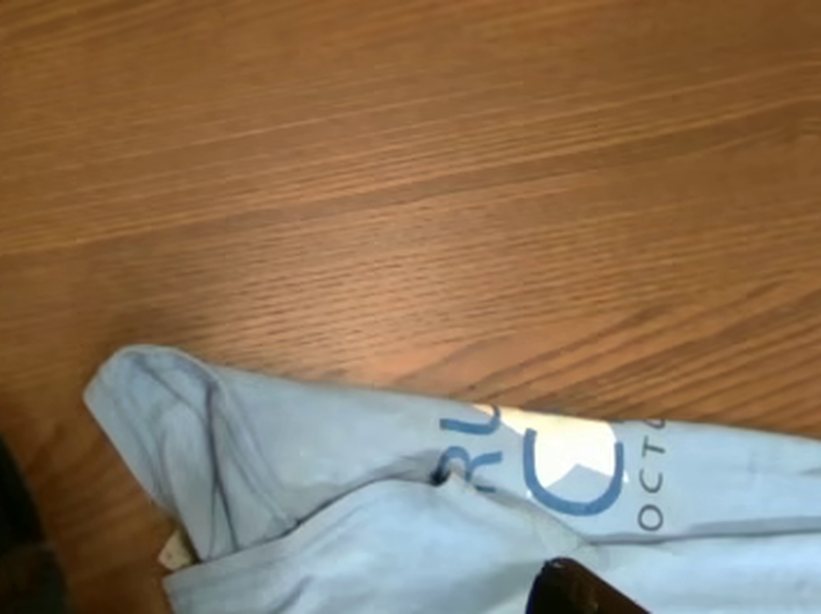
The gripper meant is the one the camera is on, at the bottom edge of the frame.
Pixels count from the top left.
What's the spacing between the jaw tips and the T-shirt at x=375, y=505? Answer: ~29.6 cm
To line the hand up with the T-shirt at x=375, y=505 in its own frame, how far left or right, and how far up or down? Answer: right 3.7 cm, then down 18.1 cm
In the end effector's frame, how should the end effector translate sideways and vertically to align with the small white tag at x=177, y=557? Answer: left 6.4 cm, then down 20.8 cm
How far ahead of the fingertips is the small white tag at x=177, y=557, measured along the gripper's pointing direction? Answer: ~22.3 cm
